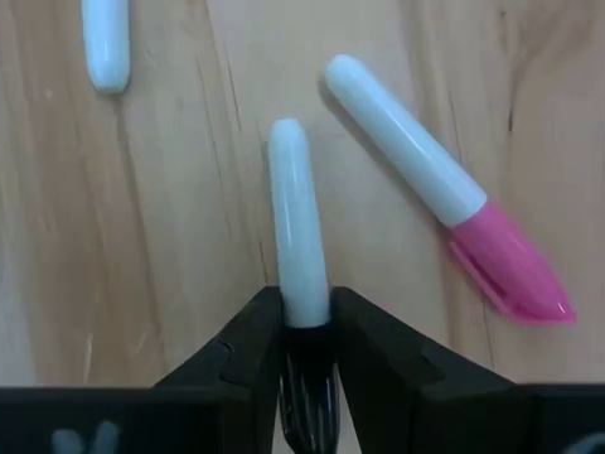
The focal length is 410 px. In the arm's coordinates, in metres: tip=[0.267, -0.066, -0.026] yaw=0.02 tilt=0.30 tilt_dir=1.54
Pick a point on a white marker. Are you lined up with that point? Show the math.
White marker: pixel (290, 217)
Where the gripper would land: (305, 298)
Offset right in the picture: about -0.006 m
Offset up in the picture: about 0.022 m
Picture right, in the arm's axes = (cos(yaw), sin(yaw)) = (cos(0.02), sin(0.02)) = (1.000, 0.020)
Picture up, in the arm's axes = (-sin(yaw), cos(yaw)) = (-0.020, 1.000)
Move = offset right * picture right + offset up * picture up = -0.006 * (1.000, 0.020) + 0.022 * (-0.020, 1.000) = (-0.006, 0.022) m
Goal = tip + move = (0.267, -0.066) + (-0.006, 0.022) = (0.261, -0.044) m
Length of the move = sqrt((-0.006)^2 + 0.022^2) = 0.023 m
Lined up (within 0.02 m)? 0.023 >= 0.02, so no
